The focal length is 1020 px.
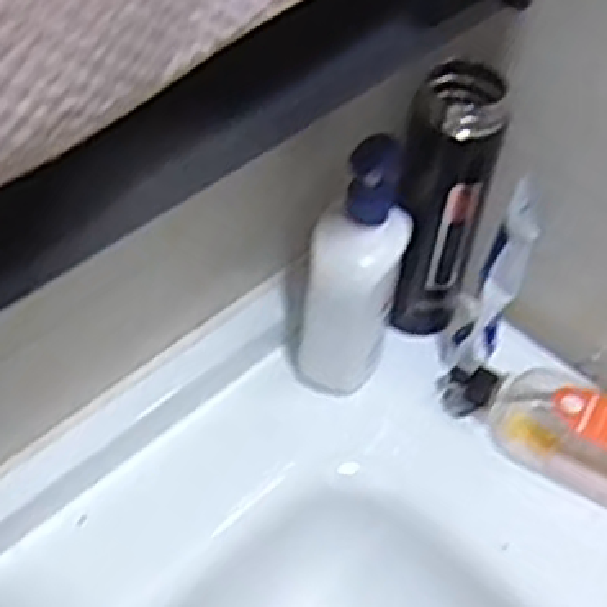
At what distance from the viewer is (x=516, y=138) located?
2.307 feet

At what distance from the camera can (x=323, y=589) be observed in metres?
0.71

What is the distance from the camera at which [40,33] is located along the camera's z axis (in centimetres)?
21.6

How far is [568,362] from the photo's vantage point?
788 millimetres

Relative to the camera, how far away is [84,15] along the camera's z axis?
0.22 meters

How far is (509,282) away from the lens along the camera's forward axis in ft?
2.27

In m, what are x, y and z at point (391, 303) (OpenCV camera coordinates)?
(0.064, 0.000, 0.742)

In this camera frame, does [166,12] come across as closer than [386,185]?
Yes

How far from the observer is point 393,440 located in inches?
28.34

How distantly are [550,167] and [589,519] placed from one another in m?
0.24

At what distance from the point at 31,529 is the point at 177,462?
0.10 meters

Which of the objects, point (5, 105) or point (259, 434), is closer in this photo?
point (5, 105)

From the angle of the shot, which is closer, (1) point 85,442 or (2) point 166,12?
(2) point 166,12

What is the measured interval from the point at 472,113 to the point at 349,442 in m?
0.24

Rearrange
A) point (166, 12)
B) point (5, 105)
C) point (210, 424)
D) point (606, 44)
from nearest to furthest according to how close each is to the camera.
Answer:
point (5, 105)
point (166, 12)
point (606, 44)
point (210, 424)

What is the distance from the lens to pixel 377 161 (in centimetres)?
65.5

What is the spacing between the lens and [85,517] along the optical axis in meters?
0.66

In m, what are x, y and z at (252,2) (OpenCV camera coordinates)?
(-0.015, -0.090, 0.303)

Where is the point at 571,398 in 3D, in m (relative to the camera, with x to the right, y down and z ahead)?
(0.184, 0.065, 0.702)

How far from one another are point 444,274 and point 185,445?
227mm

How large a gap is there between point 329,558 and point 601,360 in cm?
24.9

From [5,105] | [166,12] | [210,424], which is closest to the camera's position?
[5,105]

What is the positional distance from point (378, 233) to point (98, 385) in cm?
21.6
